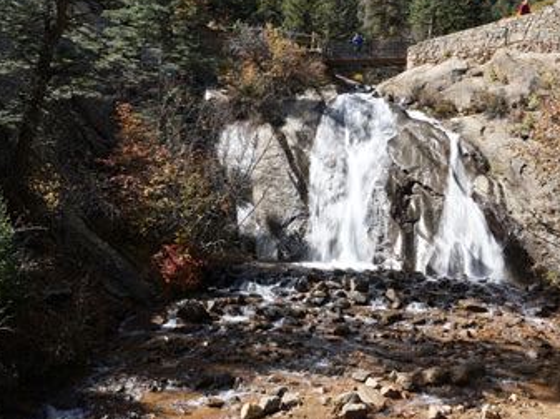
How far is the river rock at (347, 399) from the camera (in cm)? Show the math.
Edge pixels: (333, 403), (358, 394)
Physical span ≈ 37.2 cm
Span in the image = √((358 − 333)² + (403 − 394)²) = 27 px
Focal length ≈ 550 px
Distance = focal length × physical span / span in the image = 550 × 37.2 / 27 = 757.8 cm
